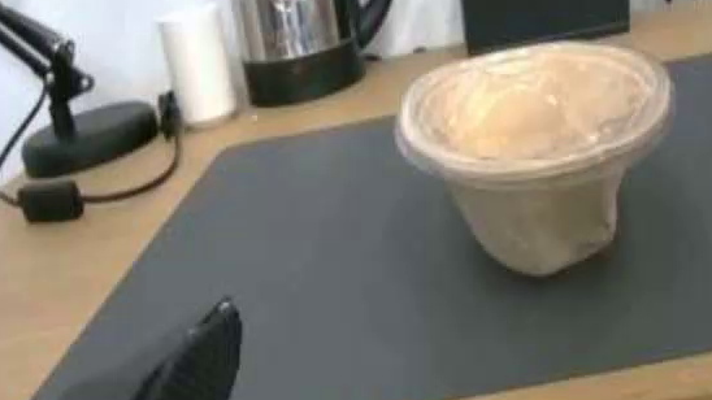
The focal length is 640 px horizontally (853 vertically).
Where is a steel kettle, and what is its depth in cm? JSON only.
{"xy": [303, 24], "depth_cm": 72.2}
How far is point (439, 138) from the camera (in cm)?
38.1
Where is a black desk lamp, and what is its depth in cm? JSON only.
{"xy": [78, 140], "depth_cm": 67.4}
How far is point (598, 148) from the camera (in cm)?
27.2
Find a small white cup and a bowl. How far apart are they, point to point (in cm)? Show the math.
Small white cup: pixel (191, 33), depth: about 68.5 cm
Bowl: pixel (546, 208), depth: about 30.3 cm
Gap in the image plane: about 35.8 cm
Depth gap = 68.5 - 30.3 = 38.2 cm
Distance = sqrt(gap in the image plane^2 + depth gap^2) = sqrt(35.8^2 + 38.2^2) = 52.4 cm
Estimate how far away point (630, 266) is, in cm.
33.2
